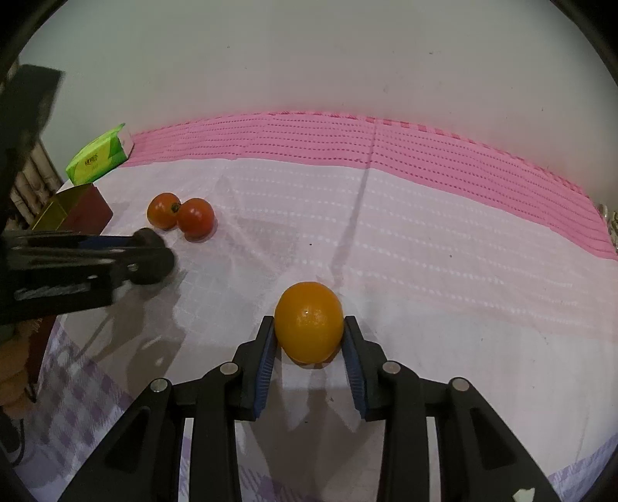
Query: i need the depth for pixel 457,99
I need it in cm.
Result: 22.5
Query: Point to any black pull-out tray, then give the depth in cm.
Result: not found
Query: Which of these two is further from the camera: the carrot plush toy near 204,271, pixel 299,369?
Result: not visible
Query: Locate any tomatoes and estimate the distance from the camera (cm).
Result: 164,216, 17.2 centimeters
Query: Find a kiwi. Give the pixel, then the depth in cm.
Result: not in frame
